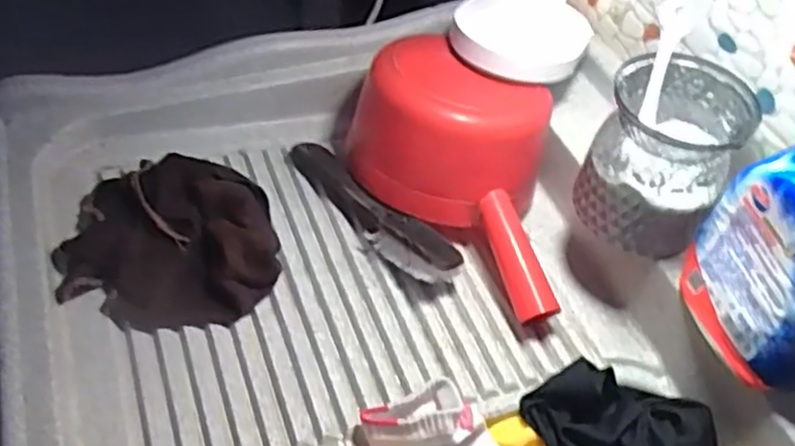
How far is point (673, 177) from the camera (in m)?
0.513
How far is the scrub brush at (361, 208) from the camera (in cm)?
63.8
